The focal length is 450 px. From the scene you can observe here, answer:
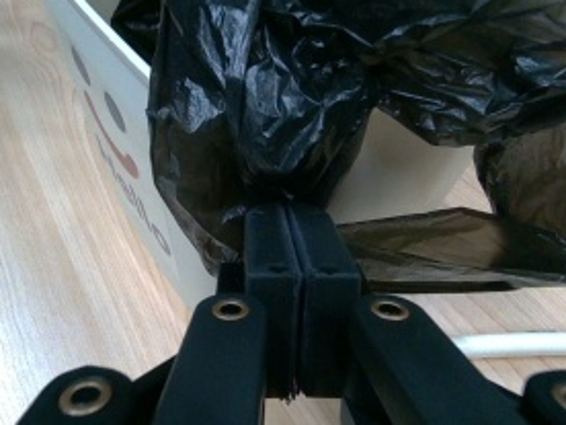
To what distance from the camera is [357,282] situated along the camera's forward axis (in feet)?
0.258

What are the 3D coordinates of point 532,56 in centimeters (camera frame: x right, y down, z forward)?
(4.8, -3.0, 9.2)

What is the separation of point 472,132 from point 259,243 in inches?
2.03

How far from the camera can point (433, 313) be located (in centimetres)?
22.9

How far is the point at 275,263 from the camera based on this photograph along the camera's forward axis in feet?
0.266

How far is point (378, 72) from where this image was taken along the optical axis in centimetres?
9.8

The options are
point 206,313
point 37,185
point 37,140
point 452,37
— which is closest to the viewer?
point 206,313

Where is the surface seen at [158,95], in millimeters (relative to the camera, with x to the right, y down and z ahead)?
(-27, -26, 96)

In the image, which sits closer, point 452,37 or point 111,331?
point 452,37

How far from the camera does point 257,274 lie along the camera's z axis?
7.7cm

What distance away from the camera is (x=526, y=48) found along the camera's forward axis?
9.2 centimetres

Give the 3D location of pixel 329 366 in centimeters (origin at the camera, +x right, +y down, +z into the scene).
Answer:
(0.8, 2.8, 8.1)

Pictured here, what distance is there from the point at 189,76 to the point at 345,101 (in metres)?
0.034

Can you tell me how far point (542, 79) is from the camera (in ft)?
0.305

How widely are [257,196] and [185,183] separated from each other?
0.018m

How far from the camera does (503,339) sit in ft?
0.702

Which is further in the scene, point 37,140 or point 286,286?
point 37,140

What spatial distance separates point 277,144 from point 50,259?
0.179m

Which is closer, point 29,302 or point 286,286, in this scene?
point 286,286

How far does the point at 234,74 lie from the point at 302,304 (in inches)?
1.87

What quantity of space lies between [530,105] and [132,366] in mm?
179

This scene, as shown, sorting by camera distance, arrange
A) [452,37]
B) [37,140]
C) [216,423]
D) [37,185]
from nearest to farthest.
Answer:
[216,423] < [452,37] < [37,185] < [37,140]

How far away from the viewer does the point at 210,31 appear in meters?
0.091
